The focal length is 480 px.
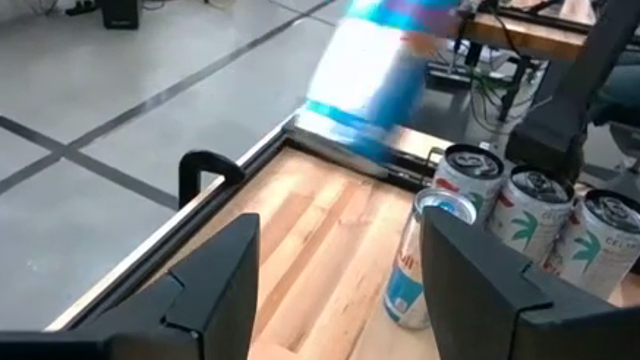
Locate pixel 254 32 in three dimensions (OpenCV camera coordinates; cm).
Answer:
(-51.7, -115.0, 361.9)

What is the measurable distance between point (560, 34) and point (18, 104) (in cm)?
249.5

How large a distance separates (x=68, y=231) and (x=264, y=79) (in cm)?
163.6

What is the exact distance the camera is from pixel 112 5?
3257 mm

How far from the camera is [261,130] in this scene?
247.8 cm

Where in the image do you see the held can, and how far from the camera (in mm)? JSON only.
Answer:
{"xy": [390, 25], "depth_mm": 235}

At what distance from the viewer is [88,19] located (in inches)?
134.24

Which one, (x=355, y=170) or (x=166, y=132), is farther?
(x=166, y=132)

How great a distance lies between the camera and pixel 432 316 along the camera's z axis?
100mm

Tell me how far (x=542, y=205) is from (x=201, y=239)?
0.38m

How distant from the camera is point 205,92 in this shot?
2.74 metres

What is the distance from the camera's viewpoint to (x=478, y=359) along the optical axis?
8.2 cm

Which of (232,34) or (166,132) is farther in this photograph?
(232,34)

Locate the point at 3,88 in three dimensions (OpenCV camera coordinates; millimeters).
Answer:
(-1760, -507, 2477)

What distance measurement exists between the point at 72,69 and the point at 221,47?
1.02 metres

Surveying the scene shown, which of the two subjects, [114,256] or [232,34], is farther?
[232,34]

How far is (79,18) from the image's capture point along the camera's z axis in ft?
11.20

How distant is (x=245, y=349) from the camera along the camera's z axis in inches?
3.53
